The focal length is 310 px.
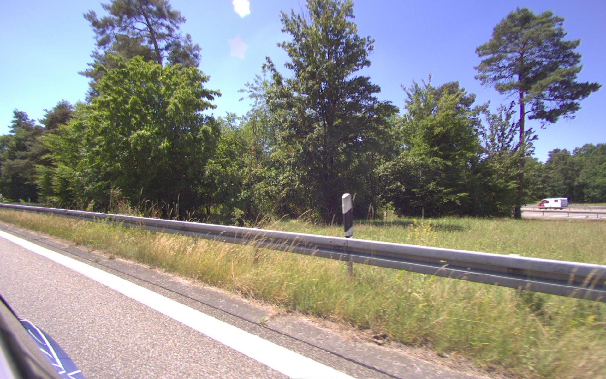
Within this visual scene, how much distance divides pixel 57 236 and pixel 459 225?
1519cm

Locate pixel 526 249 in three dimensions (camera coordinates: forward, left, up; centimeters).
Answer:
(752, -546, -142)

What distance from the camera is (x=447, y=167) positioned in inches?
806

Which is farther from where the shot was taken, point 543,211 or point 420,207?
point 543,211

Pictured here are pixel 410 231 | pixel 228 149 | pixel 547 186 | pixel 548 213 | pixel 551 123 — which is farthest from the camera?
pixel 548 213

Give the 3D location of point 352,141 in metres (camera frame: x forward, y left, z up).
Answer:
(15.64, -2.67, 2.24)

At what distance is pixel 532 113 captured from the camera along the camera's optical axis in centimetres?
2608

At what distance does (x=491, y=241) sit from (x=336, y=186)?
699cm

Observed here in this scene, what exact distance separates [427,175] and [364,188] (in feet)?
27.2

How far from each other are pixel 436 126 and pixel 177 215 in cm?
1689

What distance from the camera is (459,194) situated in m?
20.5

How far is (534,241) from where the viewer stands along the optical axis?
8.90 metres

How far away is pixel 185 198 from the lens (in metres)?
14.6

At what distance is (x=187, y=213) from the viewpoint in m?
14.1

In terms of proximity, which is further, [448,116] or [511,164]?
[511,164]

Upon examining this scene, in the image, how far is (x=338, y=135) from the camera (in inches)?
517

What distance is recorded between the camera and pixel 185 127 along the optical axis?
583 inches

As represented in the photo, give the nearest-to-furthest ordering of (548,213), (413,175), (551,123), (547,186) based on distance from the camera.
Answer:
(413,175), (551,123), (547,186), (548,213)

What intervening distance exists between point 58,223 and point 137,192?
3.38 metres

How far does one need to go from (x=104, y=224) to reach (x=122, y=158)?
18.6 ft

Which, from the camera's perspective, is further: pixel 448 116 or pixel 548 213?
pixel 548 213

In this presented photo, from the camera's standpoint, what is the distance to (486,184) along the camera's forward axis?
904 inches

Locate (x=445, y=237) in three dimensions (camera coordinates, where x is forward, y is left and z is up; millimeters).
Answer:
(9635, -4510, -1457)
